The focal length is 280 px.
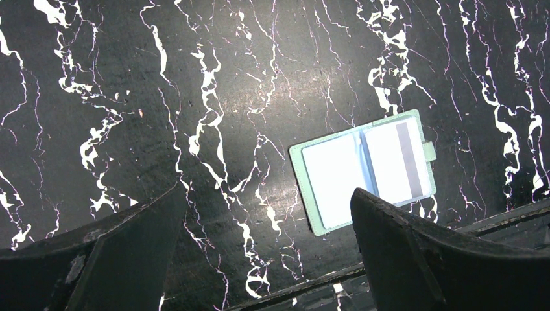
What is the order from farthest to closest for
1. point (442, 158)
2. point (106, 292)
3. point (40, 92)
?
point (442, 158), point (40, 92), point (106, 292)

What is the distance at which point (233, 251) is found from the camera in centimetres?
30.8

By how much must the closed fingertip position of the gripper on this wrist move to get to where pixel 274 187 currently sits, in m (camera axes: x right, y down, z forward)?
(0.007, 0.015, 0.161)

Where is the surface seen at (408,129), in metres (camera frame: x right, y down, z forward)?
(0.154, -0.032, 0.310)

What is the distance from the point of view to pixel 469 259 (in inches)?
2.40

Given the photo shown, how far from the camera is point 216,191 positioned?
303mm

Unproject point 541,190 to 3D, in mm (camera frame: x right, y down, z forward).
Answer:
(350, 41, 356)

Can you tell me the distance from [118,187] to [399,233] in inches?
11.04

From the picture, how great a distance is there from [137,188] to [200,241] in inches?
3.41

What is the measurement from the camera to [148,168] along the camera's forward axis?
292 mm

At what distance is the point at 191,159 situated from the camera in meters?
0.298

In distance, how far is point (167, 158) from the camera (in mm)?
295

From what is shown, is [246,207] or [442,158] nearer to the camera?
[246,207]

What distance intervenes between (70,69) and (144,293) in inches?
10.68

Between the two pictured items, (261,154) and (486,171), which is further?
(486,171)

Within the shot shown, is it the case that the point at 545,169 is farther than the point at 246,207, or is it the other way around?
the point at 545,169

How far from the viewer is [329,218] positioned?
0.317 meters

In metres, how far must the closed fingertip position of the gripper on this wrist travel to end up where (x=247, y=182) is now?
0.159

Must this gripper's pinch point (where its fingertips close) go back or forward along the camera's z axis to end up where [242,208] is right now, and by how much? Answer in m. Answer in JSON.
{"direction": "forward", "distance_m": 0.158}

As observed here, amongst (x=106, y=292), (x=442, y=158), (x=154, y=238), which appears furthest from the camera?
(x=442, y=158)

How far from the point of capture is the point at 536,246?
361 mm

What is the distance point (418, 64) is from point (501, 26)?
120 millimetres

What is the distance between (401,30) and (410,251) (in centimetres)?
31.3

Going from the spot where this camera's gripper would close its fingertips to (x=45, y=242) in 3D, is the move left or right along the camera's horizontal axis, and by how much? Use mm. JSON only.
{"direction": "left", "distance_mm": 59}

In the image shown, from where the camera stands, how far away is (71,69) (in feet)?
0.913

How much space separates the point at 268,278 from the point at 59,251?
0.278 metres

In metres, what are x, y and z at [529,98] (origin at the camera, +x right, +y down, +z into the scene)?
(0.326, -0.075, 0.348)
